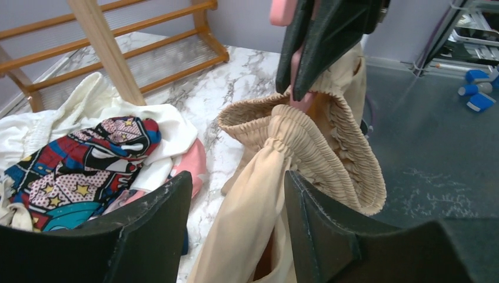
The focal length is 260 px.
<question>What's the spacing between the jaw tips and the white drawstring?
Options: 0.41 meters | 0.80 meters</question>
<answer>0.41 meters</answer>
